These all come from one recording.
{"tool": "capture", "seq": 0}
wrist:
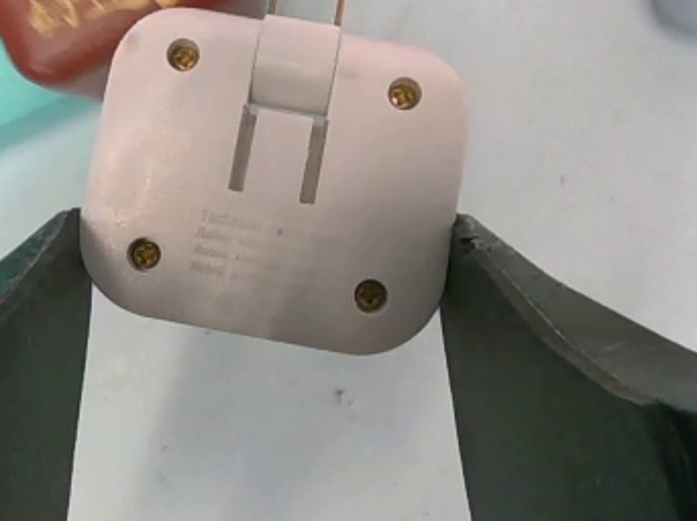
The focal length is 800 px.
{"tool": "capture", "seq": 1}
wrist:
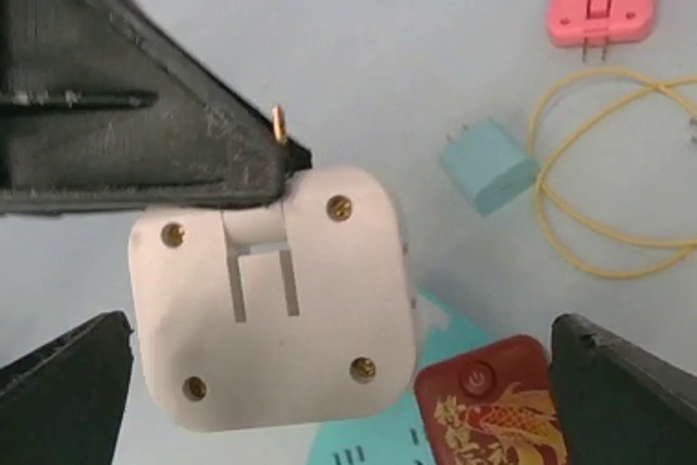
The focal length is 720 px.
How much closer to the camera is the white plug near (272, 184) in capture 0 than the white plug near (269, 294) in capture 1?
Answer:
2.5 centimetres
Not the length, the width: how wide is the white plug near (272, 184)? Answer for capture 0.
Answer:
approximately 6.3 centimetres
